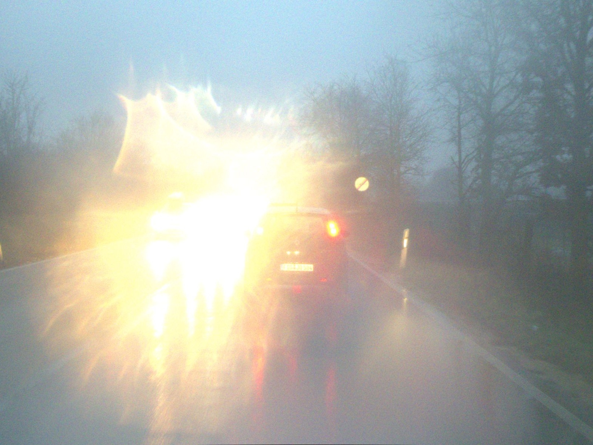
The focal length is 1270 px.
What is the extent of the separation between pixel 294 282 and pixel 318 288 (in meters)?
0.38

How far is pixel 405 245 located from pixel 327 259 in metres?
10.2

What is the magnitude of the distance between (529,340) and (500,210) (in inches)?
980

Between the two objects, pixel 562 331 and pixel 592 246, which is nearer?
pixel 562 331

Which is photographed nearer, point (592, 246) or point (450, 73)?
point (592, 246)

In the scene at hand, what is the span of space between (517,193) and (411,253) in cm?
973

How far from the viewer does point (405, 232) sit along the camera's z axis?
95.6 ft

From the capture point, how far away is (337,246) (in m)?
19.3

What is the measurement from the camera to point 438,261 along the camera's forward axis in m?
29.2

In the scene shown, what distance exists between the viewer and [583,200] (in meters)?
28.2

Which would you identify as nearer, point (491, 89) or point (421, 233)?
point (421, 233)

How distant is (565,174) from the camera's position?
28.5 meters

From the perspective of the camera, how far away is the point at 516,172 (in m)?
37.4

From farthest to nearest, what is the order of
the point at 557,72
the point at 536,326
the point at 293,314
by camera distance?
the point at 557,72
the point at 293,314
the point at 536,326

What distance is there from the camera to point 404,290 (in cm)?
2917

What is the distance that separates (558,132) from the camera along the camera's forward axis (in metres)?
28.7

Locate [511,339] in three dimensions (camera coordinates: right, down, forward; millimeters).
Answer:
(2407, 1299, 14201)

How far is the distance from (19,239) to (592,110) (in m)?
13.2

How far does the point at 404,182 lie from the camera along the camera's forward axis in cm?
5220

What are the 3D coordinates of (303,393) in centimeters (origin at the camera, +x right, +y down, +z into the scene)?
(10, 256, 1918)

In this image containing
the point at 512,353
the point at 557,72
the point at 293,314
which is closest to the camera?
the point at 512,353

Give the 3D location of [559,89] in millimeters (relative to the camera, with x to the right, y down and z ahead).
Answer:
(5763, -2889, 27861)

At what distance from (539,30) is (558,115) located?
8.14 ft
